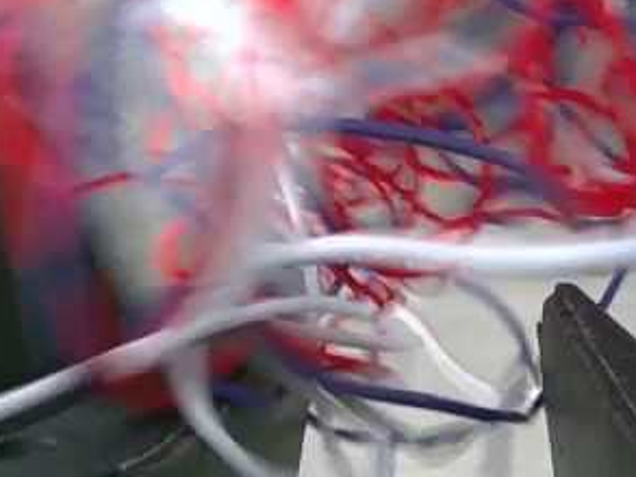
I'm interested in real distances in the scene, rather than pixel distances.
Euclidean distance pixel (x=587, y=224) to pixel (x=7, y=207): 18 cm.
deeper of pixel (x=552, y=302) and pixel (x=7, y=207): Pixel (x=7, y=207).
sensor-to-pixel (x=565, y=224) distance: 18 cm.
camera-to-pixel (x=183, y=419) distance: 9 cm.
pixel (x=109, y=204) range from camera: 29 cm.
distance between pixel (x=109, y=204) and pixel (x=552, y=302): 19 cm.
